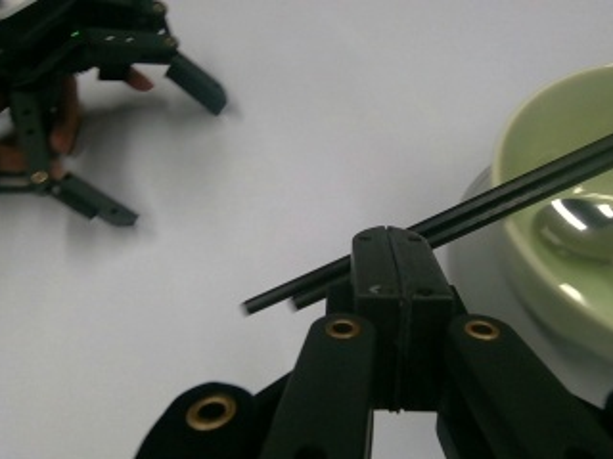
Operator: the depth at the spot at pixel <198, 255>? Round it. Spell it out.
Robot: twenty-three centimetres
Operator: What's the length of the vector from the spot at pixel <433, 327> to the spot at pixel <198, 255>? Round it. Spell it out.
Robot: eighteen centimetres
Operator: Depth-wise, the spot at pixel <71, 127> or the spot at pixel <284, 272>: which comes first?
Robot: the spot at pixel <284, 272>
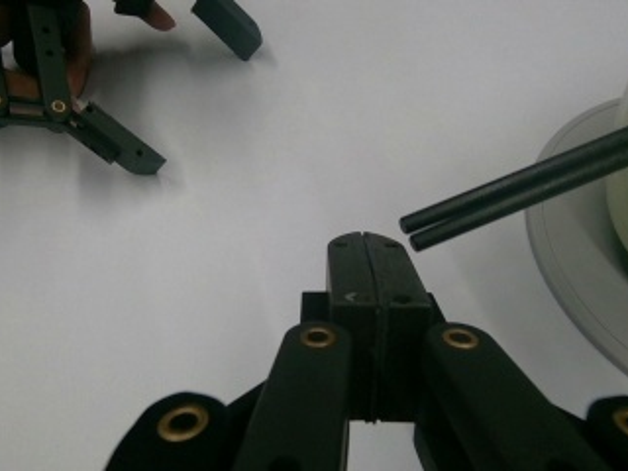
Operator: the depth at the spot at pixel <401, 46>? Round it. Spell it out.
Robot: twenty-five centimetres
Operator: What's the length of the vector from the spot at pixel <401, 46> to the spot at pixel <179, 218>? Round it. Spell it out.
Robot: sixteen centimetres
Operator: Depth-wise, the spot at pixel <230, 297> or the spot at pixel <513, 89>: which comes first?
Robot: the spot at pixel <230, 297>
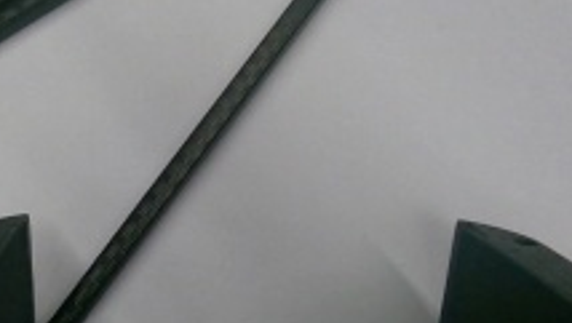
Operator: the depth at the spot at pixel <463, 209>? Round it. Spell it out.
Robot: twelve centimetres
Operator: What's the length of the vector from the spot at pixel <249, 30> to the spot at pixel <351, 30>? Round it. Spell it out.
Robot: two centimetres
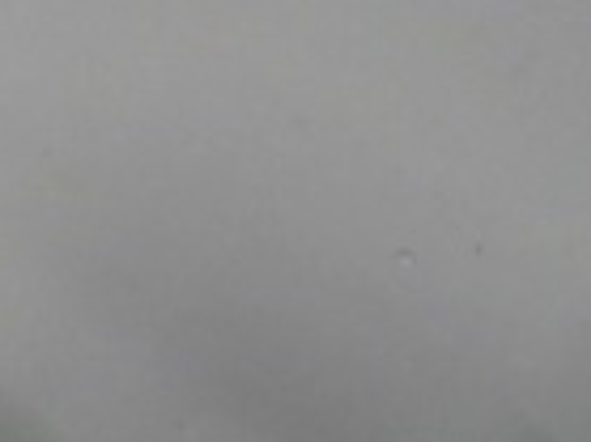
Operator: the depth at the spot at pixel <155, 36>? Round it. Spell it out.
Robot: fifteen centimetres
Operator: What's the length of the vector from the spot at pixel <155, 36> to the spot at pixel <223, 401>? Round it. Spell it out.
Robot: six centimetres
